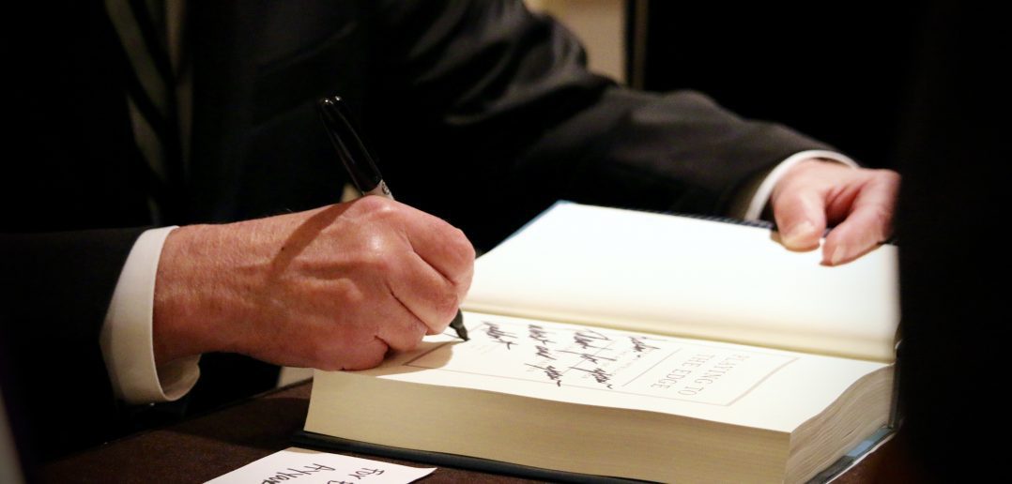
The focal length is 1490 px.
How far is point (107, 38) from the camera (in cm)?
91.5
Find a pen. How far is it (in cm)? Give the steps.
Pixel: (361, 165)
Opposite edges: (323, 98), (467, 339)
Apparent size = √((467 - 323)² + (339 - 98)²) = 281 px
Real size ≈ 13.0 cm
Distance from the camera = focal length × real size / apparent size = 1490 × 13.0 / 281 = 68.9 cm
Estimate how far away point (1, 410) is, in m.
0.418
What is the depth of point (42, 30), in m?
0.902
